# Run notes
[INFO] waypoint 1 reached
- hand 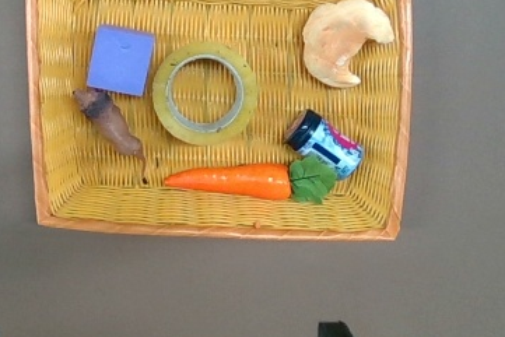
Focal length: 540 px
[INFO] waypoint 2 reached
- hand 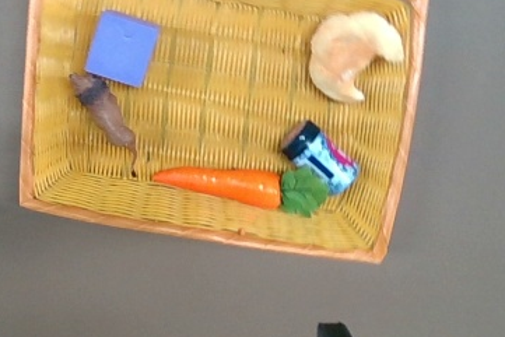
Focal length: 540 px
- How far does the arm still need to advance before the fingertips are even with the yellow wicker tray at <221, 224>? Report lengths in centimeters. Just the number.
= 40.8
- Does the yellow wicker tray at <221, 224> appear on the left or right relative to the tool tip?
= right
